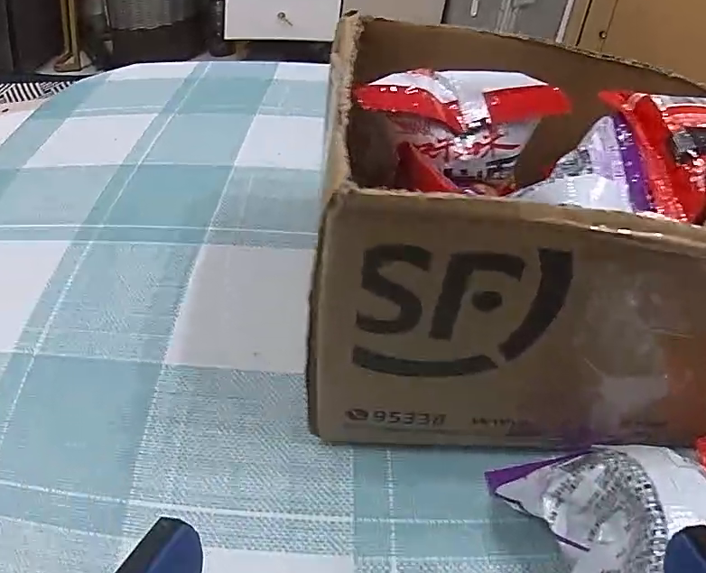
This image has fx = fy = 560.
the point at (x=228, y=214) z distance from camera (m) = 0.349
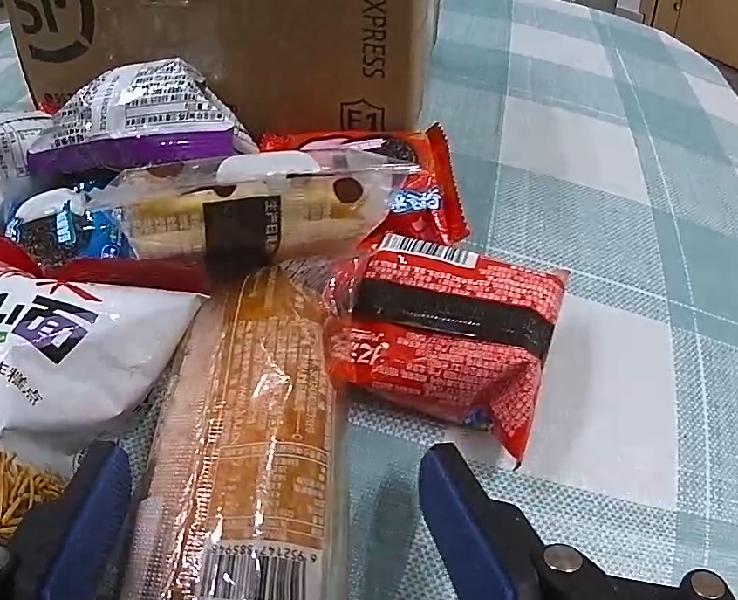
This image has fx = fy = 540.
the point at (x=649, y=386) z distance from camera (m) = 0.173
